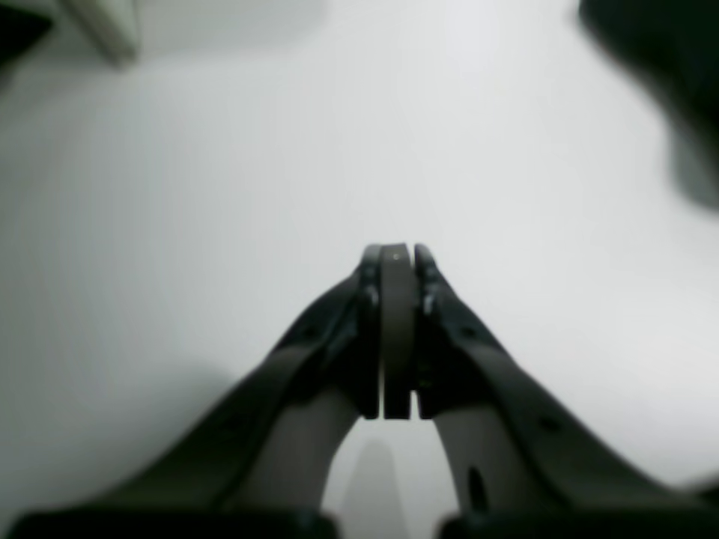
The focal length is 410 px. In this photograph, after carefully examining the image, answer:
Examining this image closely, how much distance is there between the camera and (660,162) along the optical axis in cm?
23.6

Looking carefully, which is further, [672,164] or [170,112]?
[170,112]

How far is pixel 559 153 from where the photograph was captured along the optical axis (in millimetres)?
255

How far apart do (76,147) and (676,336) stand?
44.4cm

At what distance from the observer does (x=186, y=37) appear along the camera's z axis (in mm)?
376

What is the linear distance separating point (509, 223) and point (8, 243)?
1.189 feet

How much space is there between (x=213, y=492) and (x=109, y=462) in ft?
0.768

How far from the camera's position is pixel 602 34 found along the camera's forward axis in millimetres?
281

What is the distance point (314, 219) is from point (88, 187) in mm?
186

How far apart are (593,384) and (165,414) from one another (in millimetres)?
238

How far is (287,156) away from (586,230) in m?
0.206

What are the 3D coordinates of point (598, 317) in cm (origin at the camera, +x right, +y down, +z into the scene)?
(13.3, 2.7, 21.6)

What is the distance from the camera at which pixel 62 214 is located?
12.63 inches

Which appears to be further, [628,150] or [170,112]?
[170,112]

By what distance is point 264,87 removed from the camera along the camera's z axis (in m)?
0.328

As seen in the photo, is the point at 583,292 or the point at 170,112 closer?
the point at 583,292

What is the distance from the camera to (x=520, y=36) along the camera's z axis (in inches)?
11.62

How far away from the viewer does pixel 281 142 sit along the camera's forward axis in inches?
12.01

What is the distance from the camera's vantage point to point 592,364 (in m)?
0.208

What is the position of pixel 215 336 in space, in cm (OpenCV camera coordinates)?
(-8.7, 4.1, 25.4)

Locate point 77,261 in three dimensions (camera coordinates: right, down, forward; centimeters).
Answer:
(-19.6, -0.5, 29.9)
